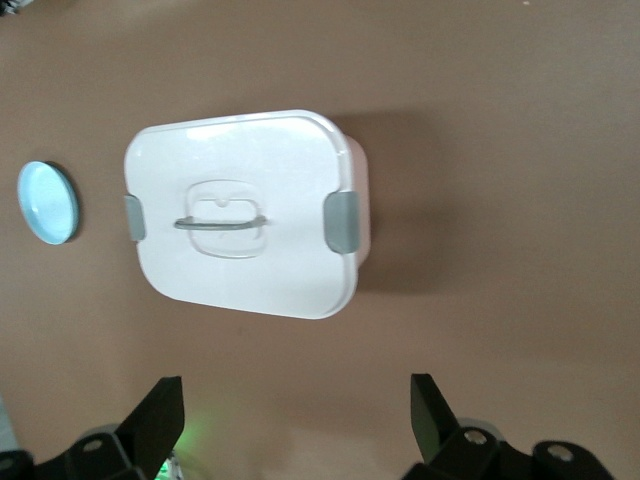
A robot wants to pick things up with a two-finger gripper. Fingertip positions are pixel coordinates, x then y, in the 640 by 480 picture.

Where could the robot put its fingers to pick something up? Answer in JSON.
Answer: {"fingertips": [[216, 212], [218, 234]]}

